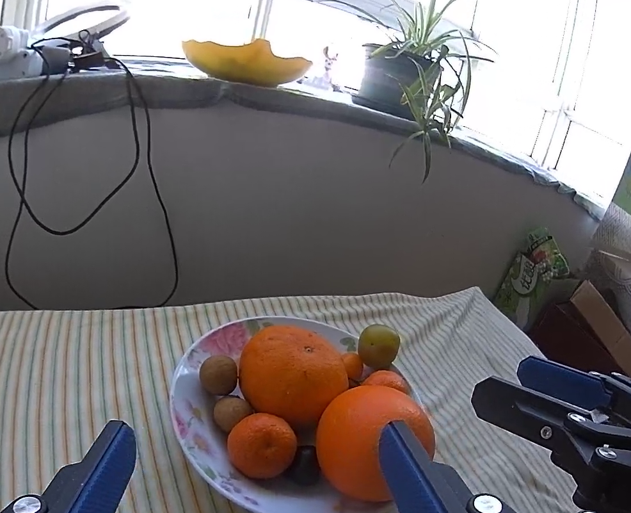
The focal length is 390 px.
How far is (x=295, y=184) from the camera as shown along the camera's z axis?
1.815 feet

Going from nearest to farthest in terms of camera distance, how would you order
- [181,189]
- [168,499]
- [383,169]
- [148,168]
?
[168,499] < [148,168] < [181,189] < [383,169]

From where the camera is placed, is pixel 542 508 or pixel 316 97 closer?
pixel 542 508

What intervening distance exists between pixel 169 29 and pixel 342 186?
87.6 cm

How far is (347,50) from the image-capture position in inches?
46.53

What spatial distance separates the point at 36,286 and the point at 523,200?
0.923m

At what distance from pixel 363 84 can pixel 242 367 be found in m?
0.556

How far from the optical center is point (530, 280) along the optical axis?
2.678 ft

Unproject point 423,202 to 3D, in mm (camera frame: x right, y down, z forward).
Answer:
(189, -98, 668)

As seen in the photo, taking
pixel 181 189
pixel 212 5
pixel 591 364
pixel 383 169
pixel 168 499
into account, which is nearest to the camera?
pixel 168 499

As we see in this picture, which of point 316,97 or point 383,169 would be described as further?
point 383,169

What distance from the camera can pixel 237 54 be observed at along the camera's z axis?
17.19 inches

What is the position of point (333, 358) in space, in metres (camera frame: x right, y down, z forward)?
(0.012, 0.064, 0.244)

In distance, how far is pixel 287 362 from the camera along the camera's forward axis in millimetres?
229

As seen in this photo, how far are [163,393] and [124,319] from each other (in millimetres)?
90

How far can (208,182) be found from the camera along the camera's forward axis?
497 mm

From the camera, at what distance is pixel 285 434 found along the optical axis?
0.663ft

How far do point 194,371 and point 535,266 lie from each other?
81.7 centimetres

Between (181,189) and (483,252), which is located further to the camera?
(483,252)

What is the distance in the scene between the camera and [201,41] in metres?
0.437

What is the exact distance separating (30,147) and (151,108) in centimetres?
15.5

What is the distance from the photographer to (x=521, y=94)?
5.393 feet

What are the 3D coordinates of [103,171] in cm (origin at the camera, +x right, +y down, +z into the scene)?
(-25.2, -11.3, 42.5)
